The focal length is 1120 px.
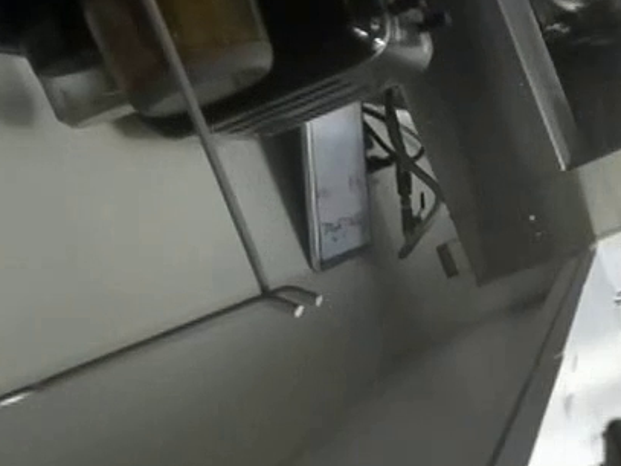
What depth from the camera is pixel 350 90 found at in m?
1.170

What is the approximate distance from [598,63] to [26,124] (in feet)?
3.403

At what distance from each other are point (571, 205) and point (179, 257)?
73.4 cm

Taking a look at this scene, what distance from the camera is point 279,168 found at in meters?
1.422

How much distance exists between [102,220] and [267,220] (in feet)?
1.279

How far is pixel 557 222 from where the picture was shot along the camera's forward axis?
1.617 meters

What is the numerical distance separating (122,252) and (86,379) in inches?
6.31

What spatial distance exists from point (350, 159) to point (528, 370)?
0.864 meters

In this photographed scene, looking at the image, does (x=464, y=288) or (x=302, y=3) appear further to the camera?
(x=464, y=288)

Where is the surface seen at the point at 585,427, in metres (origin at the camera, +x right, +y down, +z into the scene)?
(0.172, 0.121, 0.684)

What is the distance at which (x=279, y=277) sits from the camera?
4.263 feet

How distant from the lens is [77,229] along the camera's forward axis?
91.5 cm

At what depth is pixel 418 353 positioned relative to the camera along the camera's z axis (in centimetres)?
155.8

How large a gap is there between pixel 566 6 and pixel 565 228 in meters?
0.326

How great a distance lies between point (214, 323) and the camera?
1082mm

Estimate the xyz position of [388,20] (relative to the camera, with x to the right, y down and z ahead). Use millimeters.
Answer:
(73, -190, 1040)

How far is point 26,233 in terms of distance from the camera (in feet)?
2.775

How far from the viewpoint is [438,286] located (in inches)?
69.15

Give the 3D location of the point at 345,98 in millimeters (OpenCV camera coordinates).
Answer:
(40, -139, 1209)
